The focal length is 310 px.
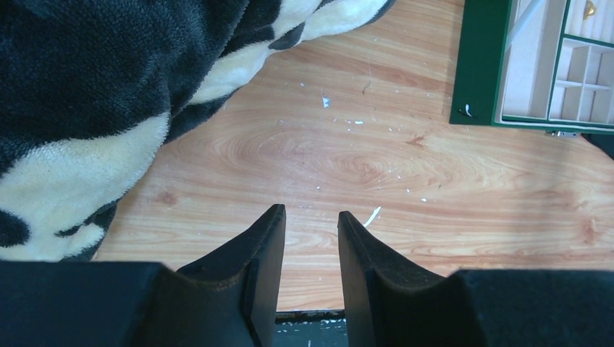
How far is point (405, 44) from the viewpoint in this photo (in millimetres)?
323

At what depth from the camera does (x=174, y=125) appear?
181mm

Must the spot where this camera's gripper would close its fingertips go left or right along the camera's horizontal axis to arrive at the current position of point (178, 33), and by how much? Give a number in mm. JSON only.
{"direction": "left", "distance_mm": 49}

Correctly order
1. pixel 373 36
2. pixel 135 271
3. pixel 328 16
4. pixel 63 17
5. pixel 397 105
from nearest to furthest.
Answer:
pixel 135 271, pixel 63 17, pixel 328 16, pixel 373 36, pixel 397 105

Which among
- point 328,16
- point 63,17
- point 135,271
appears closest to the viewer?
point 135,271

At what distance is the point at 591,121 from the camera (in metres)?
0.367

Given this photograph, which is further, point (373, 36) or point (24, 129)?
point (373, 36)

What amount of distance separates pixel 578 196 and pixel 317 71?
436 millimetres

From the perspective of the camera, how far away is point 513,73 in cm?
31.9

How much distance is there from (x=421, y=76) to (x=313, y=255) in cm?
22.5

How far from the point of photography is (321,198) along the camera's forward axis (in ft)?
1.067

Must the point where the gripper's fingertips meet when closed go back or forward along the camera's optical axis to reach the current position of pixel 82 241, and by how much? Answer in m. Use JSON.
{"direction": "forward", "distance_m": 0.039}

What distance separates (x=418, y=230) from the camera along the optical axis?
37.3cm

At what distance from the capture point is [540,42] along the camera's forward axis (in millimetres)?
324

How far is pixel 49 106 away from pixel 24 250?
8.1 centimetres

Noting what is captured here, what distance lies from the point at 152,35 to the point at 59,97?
0.036 metres

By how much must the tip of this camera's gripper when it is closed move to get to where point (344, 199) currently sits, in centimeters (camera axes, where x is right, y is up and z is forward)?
(3.4, -0.5, 18.4)

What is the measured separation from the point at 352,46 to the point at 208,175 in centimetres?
18.6

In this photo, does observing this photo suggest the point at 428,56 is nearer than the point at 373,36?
No

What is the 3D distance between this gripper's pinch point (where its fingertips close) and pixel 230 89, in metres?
0.105

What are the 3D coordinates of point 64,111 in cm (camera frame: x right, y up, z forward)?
(-8.3, 2.2, 10.3)

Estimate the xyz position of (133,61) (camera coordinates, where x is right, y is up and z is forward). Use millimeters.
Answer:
(-62, 40, 107)

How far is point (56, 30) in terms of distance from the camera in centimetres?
9.2

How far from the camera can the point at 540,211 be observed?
0.434 meters

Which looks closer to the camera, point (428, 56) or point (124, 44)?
point (124, 44)

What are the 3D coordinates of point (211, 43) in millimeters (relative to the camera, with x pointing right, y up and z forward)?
(-43, 56, 131)
